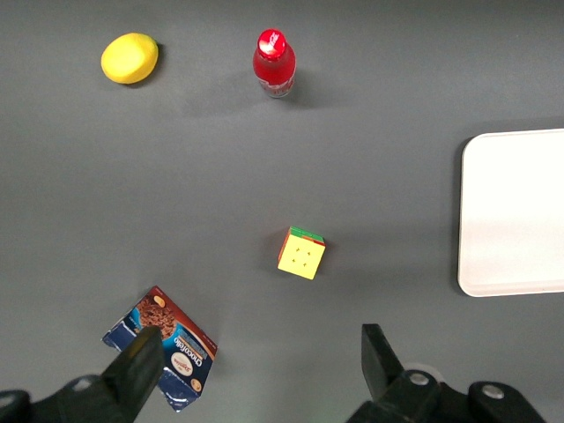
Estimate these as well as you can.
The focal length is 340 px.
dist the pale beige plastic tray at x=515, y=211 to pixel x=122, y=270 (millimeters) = 633
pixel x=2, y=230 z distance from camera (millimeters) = 531
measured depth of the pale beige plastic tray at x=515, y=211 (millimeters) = 532
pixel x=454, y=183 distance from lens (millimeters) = 527
